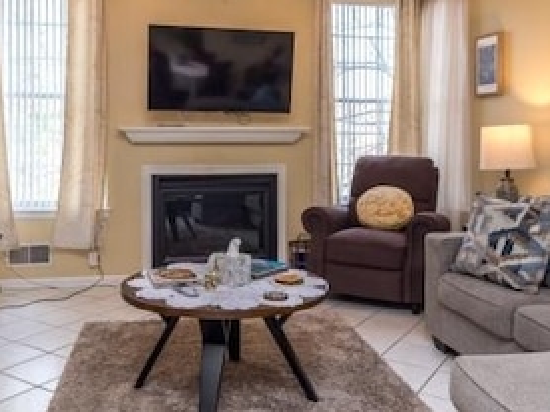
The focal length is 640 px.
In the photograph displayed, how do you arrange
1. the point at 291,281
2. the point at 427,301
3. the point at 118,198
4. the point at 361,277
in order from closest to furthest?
the point at 291,281, the point at 427,301, the point at 361,277, the point at 118,198

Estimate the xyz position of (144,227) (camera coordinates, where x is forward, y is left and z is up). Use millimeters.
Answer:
(5091, 996, -152)

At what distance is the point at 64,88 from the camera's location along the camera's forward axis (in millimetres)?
4863

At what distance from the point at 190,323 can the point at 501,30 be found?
2795 mm

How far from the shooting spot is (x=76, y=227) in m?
4.89

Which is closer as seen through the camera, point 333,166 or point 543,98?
point 543,98

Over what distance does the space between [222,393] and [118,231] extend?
2415 millimetres

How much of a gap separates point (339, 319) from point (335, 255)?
0.45 m

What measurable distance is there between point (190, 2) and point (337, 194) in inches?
74.9

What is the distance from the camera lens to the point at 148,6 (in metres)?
4.89

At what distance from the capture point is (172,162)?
5066 millimetres

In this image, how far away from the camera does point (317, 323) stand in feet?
13.0

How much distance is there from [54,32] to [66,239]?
1.55 meters

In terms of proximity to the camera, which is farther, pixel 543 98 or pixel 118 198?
pixel 118 198

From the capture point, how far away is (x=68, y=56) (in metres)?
4.79

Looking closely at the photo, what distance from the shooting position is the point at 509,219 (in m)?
3.13

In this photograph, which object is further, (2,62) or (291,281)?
(2,62)

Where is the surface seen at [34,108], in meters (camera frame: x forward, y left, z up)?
(4.90, 1.79, 0.74)

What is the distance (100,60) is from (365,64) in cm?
208

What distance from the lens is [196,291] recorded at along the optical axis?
2836mm

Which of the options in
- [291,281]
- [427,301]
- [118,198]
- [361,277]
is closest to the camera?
[291,281]

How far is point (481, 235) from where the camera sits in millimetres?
3199

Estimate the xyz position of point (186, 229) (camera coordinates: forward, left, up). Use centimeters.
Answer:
(517, 69, -17)
